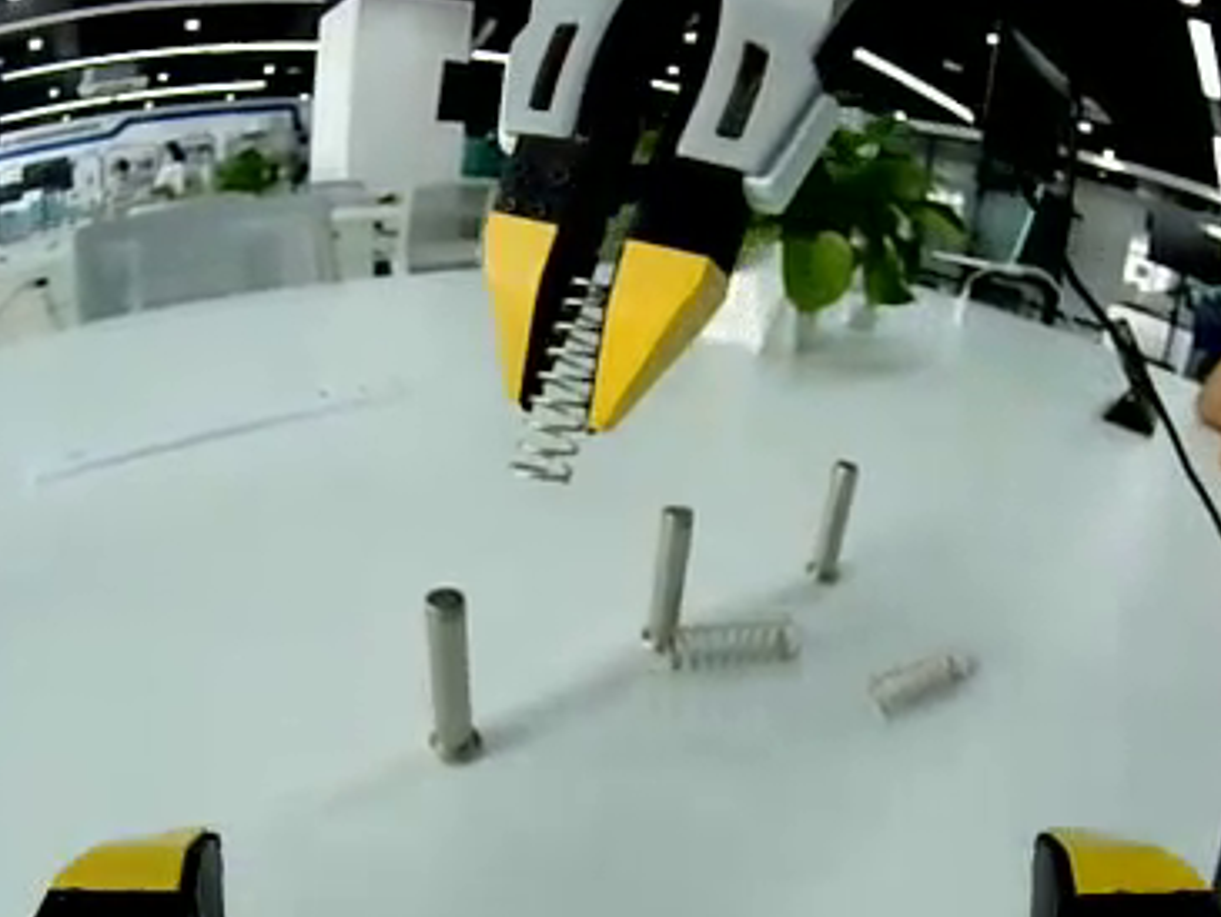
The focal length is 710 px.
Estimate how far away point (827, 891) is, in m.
0.175
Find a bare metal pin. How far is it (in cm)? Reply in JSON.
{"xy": [459, 741], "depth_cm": 20.8}
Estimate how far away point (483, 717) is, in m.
0.230
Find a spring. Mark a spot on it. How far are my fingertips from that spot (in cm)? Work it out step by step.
Where the fingertips would meet: pixel (630, 870), depth ≈ 11.6 cm
Spring: pixel (734, 644), depth ≈ 26.8 cm
Ahead = object depth − fingertip depth = 26.8 − 11.6 = 15.2 cm
Right of the fingertips ≈ 4.4 cm
Down from the fingertips ≈ -1.8 cm
Total distance = √(ahead² + right² + down²) = √(15.2² + 4.4² + (-1.8)²) = 15.9 cm
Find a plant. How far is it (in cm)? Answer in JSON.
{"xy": [861, 215], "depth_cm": 63.1}
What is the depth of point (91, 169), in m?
3.841
